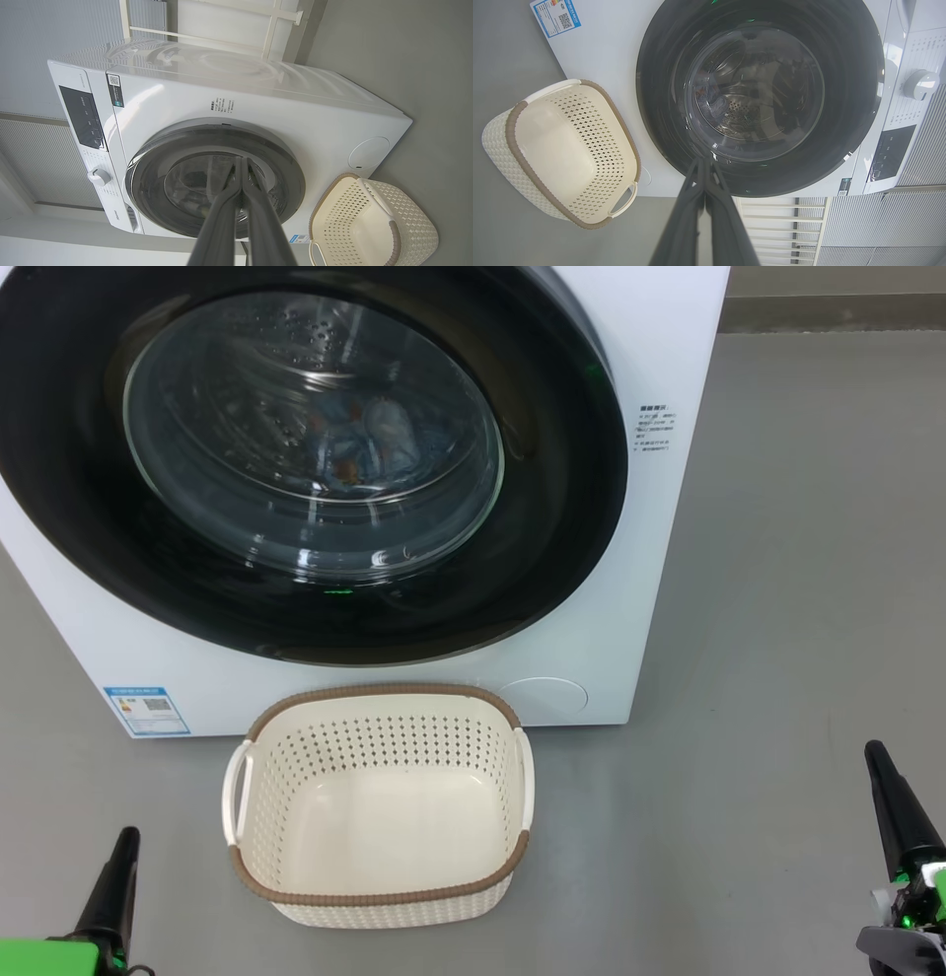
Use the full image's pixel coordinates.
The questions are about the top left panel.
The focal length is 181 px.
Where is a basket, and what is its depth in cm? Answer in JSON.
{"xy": [369, 229], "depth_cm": 51.0}
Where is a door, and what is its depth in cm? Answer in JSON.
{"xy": [287, 177], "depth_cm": 41.1}
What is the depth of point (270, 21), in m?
0.929
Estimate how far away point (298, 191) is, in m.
0.440
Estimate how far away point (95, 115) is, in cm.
37.1
